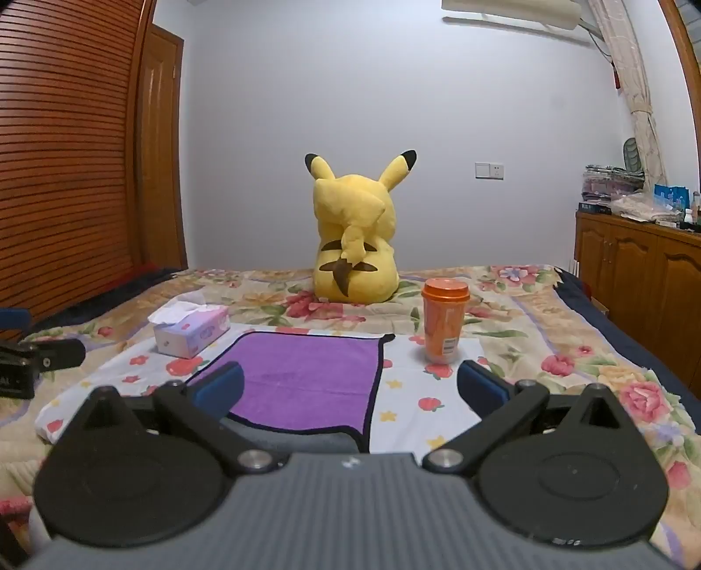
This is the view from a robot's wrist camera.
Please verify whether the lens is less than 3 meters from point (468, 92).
yes

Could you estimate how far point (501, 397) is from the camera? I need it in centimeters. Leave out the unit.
8.9

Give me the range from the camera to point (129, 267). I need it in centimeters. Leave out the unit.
96.9

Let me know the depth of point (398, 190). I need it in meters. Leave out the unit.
1.765

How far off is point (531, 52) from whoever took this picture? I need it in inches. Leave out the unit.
54.0

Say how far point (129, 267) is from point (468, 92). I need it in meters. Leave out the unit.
1.892

